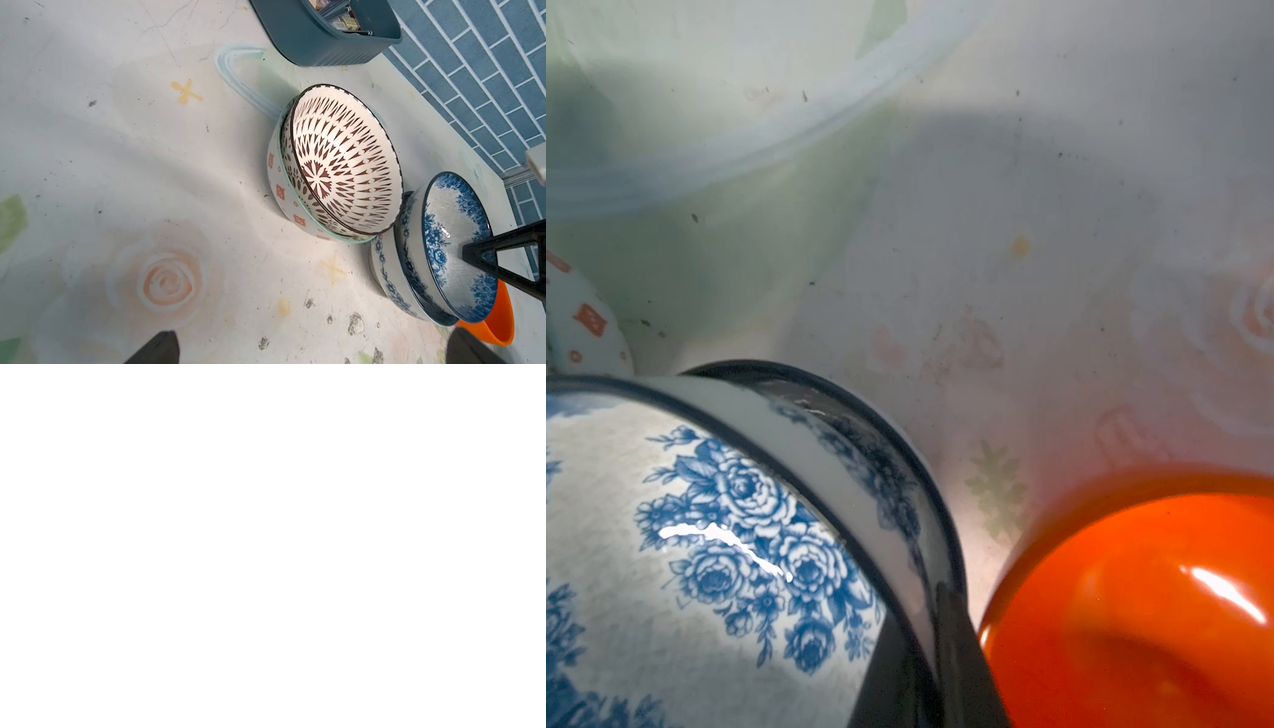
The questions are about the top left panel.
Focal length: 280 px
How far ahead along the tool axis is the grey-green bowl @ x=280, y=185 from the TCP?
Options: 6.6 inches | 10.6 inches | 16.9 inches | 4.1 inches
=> 4.1 inches
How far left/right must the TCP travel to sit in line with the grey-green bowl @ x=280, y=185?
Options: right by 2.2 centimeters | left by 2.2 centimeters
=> left by 2.2 centimeters
